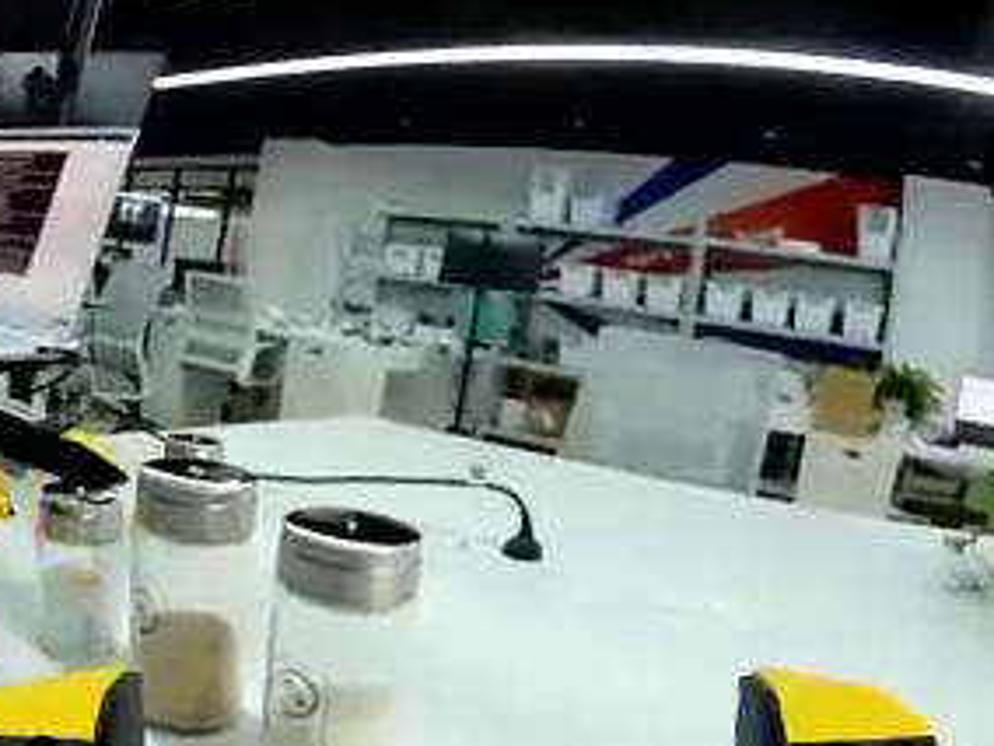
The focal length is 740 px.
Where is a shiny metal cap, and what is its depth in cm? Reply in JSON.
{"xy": [348, 558], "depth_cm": 24.9}
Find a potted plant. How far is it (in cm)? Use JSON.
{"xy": [908, 387], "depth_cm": 271.5}
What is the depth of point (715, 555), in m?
0.748
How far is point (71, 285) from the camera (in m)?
0.723
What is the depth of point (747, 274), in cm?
486.7
